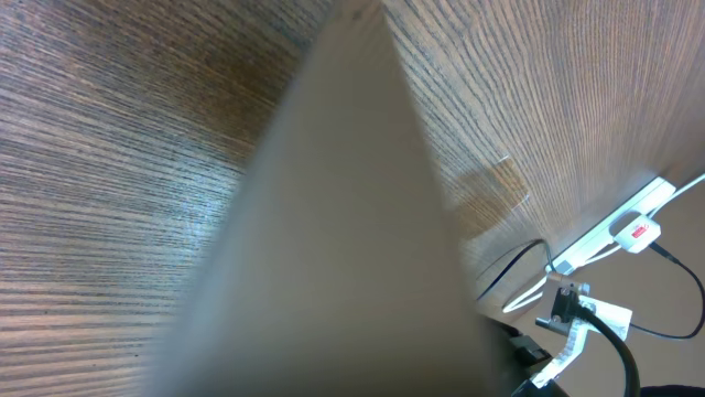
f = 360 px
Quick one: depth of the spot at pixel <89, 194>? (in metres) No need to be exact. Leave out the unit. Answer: 0.09
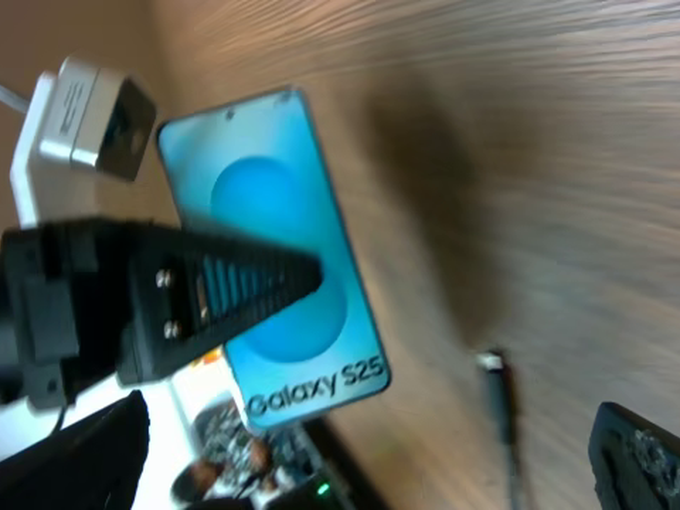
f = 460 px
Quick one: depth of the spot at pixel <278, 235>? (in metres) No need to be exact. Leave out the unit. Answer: 0.17
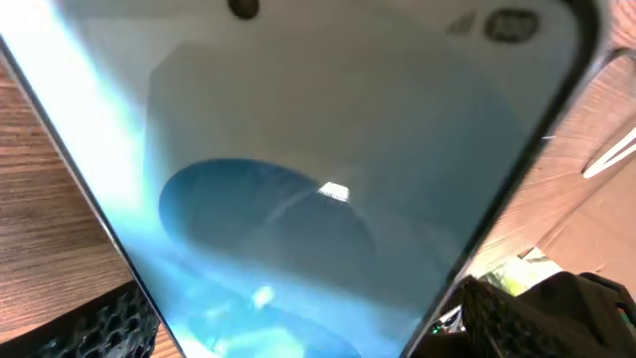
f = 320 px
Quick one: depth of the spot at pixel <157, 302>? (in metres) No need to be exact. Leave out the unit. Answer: 0.09
